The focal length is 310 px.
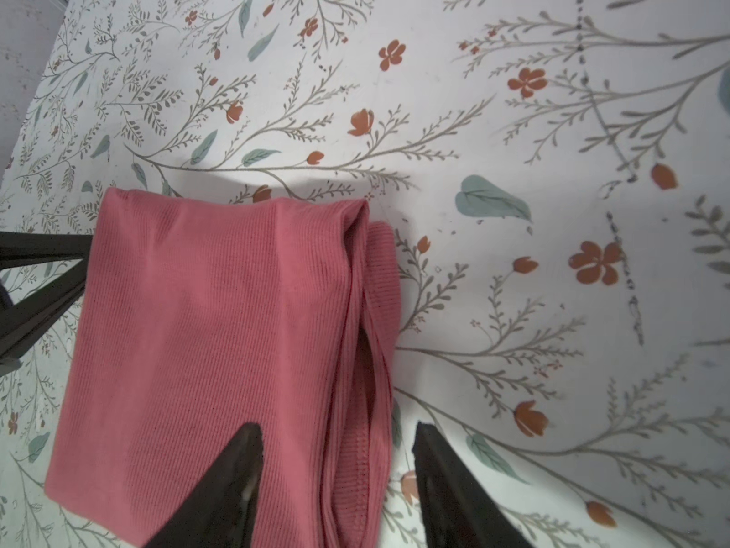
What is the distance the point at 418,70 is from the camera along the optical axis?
0.17 meters

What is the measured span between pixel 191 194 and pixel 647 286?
25.5cm

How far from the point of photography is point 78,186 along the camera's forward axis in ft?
0.91

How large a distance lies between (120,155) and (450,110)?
0.948ft

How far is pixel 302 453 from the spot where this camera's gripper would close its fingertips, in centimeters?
3.7

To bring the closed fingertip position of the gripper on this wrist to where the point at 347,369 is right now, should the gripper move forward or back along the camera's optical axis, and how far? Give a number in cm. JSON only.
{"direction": "forward", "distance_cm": 3.2}

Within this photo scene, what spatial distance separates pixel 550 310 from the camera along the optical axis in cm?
12.7

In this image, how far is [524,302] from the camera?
0.13 meters

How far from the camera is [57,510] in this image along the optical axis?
8.17 inches

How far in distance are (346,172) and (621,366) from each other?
141 mm

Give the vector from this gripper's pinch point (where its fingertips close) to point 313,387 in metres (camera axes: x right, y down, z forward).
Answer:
(-0.012, -0.005, 0.029)

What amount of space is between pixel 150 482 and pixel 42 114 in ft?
1.50

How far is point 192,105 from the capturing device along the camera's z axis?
23.3 cm

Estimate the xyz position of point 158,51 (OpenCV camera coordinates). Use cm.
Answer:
(-19.6, -19.6, 26.7)

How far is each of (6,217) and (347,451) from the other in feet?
1.60

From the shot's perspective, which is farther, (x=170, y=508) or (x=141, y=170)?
(x=141, y=170)

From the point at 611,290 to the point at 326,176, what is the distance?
138mm

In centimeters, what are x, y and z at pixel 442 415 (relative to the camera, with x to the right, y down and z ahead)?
(3.2, 5.5, 13.3)

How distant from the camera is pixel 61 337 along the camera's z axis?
0.799ft

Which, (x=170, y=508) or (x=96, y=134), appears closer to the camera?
(x=170, y=508)

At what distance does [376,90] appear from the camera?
0.566 ft

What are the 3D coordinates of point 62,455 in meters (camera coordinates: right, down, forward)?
(-0.175, 0.098, 0.163)

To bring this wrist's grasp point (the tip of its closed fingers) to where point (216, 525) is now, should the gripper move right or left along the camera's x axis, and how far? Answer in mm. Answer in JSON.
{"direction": "left", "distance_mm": 21}

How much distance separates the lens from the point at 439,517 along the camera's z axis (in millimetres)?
80

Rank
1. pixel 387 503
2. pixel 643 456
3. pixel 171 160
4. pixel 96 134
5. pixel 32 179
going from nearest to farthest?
pixel 643 456 < pixel 387 503 < pixel 171 160 < pixel 96 134 < pixel 32 179

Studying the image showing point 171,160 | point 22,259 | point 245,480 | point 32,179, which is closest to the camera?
point 245,480

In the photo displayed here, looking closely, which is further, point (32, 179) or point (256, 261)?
point (32, 179)
